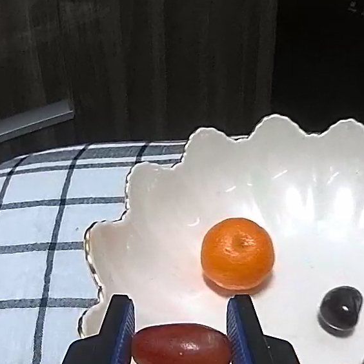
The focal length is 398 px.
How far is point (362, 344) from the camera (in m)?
0.216
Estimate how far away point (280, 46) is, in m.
0.708
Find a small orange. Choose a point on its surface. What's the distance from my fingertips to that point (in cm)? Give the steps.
Where the fingertips would meet: pixel (179, 309), depth ~ 13.1 cm
Small orange: pixel (237, 253), depth ~ 23.5 cm
Ahead = object depth - fingertip depth = 23.5 - 13.1 = 10.4 cm
Right of the fingertips ~ 3.5 cm
Down from the fingertips ~ -0.6 cm
Total distance = sqrt(ahead**2 + right**2 + down**2) = sqrt(10.4**2 + 3.5**2 + (-0.6)**2) = 11.0 cm
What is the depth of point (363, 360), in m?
0.194
